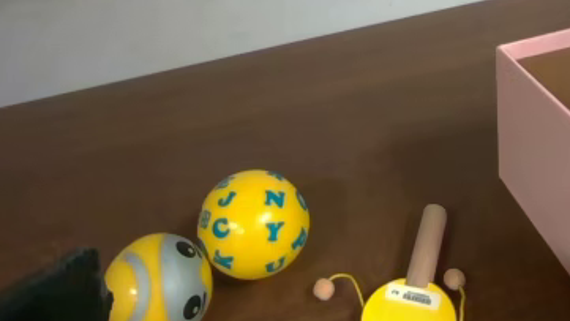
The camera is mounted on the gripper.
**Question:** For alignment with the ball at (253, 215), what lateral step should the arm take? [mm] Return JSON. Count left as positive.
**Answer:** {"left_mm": 56}

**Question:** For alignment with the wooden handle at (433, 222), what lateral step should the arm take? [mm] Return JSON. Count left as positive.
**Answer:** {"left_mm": -48}

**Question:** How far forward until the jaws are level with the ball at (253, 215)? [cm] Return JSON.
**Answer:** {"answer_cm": 15.1}

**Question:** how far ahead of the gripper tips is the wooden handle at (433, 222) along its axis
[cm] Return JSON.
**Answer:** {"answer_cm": 17.5}

